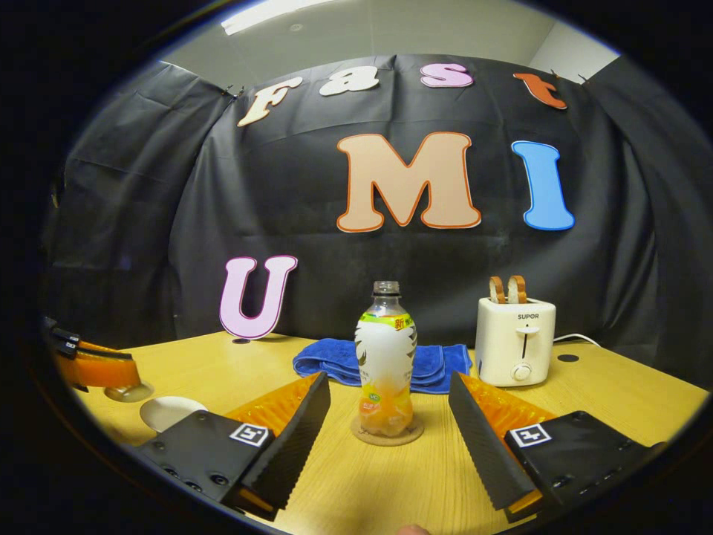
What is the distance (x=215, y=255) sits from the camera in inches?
30.57

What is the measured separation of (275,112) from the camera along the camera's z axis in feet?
2.48

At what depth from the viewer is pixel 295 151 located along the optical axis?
27.73 inches

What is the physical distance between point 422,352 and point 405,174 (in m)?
0.51

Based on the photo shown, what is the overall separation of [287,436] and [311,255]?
2.090 feet

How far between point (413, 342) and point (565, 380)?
0.37 metres

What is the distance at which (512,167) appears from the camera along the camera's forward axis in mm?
496

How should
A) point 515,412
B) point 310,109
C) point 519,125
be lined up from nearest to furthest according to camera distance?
point 515,412 < point 519,125 < point 310,109

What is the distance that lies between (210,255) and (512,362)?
3.087ft

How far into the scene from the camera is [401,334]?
0.703 feet

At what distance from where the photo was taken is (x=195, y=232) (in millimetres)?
716

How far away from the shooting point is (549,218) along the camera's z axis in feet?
1.51

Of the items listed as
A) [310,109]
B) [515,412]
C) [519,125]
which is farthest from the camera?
[310,109]

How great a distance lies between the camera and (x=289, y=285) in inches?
28.30

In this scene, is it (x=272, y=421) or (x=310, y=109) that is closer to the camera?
(x=272, y=421)

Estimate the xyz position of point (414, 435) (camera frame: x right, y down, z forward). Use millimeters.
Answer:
(64, 244, 228)

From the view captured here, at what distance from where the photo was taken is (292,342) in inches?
26.64

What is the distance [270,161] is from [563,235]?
3.142 ft

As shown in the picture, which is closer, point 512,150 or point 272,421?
point 272,421

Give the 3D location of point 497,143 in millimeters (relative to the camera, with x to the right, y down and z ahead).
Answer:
(384, -416, 509)

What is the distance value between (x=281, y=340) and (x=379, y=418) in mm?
535

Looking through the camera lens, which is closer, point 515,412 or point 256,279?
point 515,412

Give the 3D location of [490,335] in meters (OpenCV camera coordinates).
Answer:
(0.220, 0.130, 0.337)
